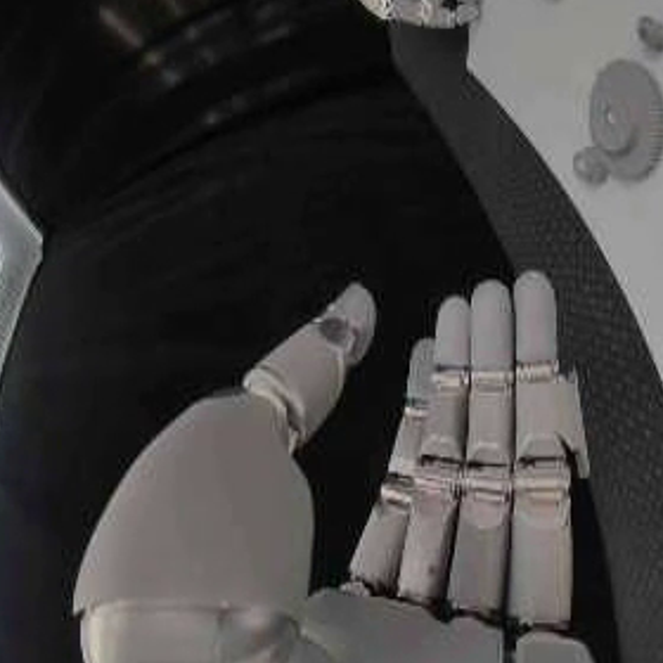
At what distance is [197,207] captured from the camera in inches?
49.81

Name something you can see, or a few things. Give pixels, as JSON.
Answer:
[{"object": "gear", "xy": [623, 121]}]

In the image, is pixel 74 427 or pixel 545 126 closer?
pixel 545 126

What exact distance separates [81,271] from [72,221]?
0.595 m

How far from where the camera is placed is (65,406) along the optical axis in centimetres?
87.4

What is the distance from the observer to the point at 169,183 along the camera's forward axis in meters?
1.460

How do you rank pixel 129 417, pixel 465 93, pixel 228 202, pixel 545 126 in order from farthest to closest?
pixel 228 202 → pixel 129 417 → pixel 465 93 → pixel 545 126

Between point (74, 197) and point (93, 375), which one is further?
point (74, 197)

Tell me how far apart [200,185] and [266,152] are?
31.1 cm

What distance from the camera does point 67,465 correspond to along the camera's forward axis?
752 millimetres

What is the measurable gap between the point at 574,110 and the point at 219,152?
1580 millimetres

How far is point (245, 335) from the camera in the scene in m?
0.857

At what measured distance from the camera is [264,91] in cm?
145.8

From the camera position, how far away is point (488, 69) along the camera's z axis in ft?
1.001

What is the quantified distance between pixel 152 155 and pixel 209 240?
2.751ft

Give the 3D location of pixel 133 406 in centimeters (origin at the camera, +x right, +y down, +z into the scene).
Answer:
(-56.0, 15.0, 81.0)

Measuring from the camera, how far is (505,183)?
0.342m

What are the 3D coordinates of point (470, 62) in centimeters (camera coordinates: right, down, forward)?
(16.6, -27.2, 34.0)
